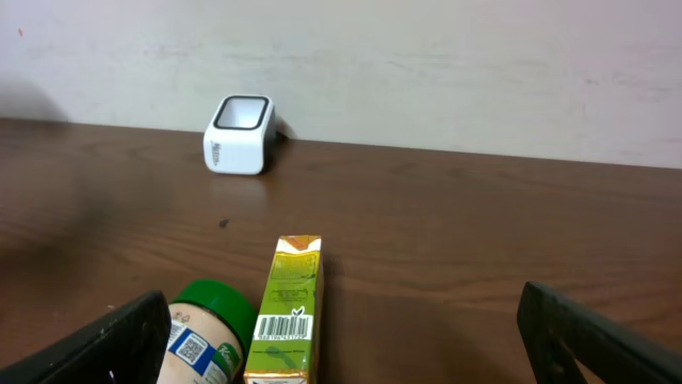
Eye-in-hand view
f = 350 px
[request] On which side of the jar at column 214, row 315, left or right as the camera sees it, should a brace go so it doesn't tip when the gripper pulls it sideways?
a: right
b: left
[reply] a: right
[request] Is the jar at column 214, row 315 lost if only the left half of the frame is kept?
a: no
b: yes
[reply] a: no
